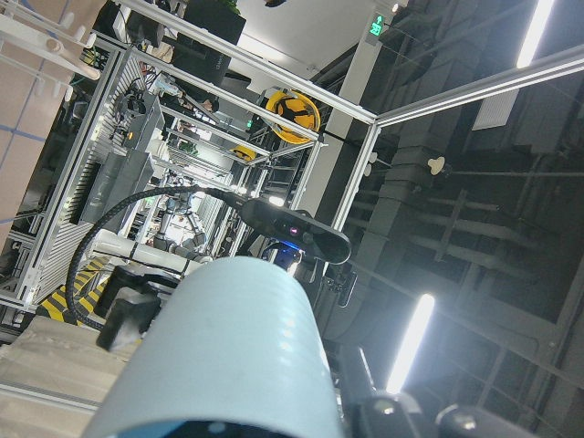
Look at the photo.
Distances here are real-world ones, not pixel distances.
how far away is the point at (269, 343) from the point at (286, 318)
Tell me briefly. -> My estimate is 0.019 m.
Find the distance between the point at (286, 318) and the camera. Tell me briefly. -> Its depth is about 0.140 m.
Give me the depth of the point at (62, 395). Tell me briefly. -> About 1.101 m.
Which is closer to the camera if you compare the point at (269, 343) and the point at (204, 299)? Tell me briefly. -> The point at (269, 343), it seems.
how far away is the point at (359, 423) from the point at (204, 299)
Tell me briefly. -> Roughly 0.062 m.
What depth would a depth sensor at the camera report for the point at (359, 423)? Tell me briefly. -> Around 0.111 m.
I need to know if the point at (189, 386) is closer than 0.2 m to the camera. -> Yes.
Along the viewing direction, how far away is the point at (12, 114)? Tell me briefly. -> The depth is 0.924 m.
